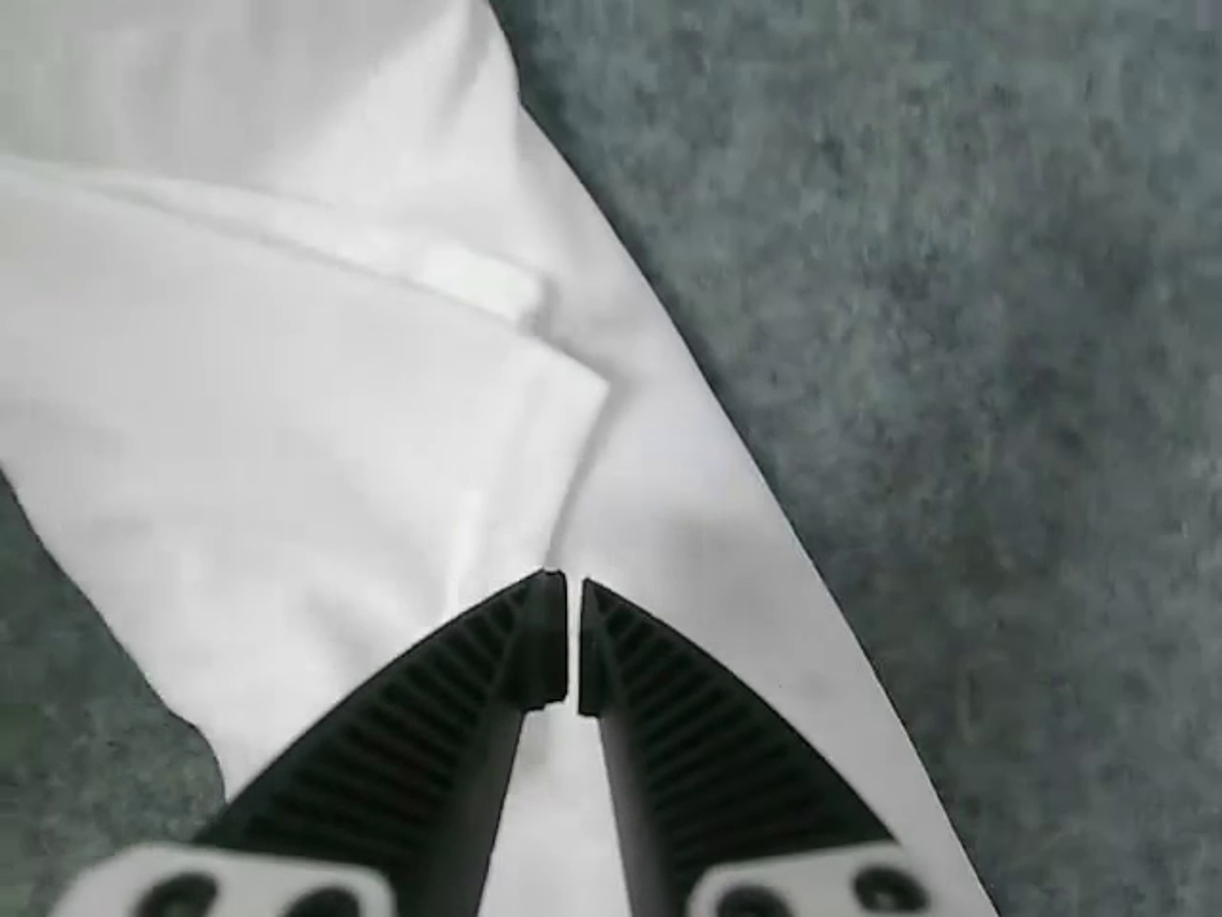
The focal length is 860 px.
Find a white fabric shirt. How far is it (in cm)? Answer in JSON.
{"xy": [340, 367], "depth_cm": 16.4}
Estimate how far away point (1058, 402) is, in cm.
18.1
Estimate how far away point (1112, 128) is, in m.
0.17
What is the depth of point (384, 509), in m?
0.17
